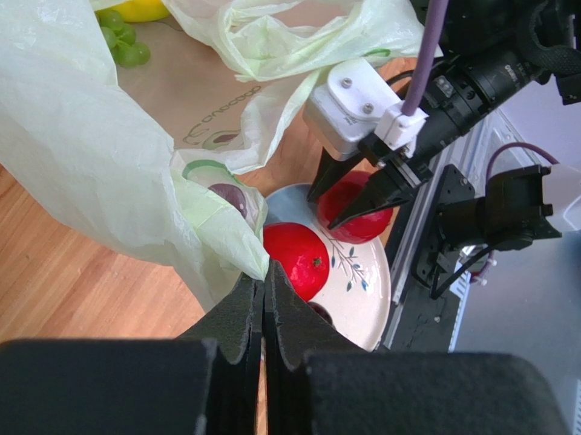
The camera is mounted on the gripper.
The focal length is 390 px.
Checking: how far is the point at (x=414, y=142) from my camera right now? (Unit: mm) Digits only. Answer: 260
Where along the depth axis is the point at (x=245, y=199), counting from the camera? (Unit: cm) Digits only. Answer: 13.4
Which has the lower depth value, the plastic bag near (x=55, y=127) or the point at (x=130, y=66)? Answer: plastic bag near (x=55, y=127)
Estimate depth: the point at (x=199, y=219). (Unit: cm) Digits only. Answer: 12.1
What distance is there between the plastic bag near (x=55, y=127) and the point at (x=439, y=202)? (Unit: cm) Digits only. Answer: 53.6
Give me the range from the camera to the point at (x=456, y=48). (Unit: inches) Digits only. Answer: 10.5
